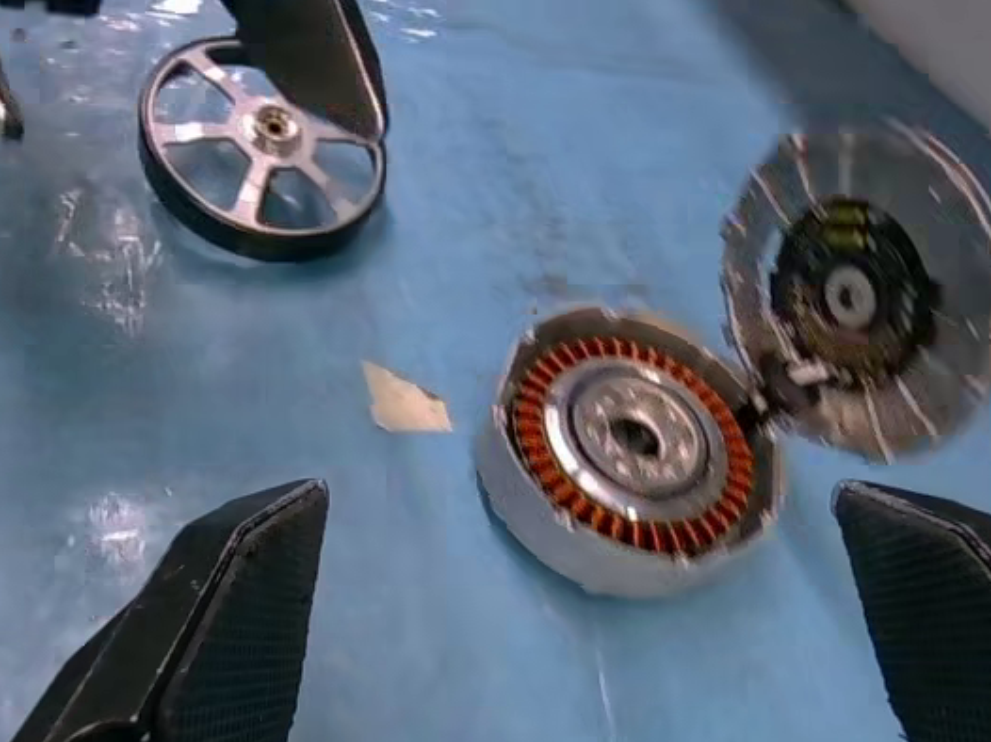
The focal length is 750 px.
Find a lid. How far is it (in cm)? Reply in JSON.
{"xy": [865, 294], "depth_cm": 20.1}
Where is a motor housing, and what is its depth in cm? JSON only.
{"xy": [637, 451], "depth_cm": 22.3}
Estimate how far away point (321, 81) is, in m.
0.17
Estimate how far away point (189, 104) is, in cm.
28.9
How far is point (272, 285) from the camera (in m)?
0.26
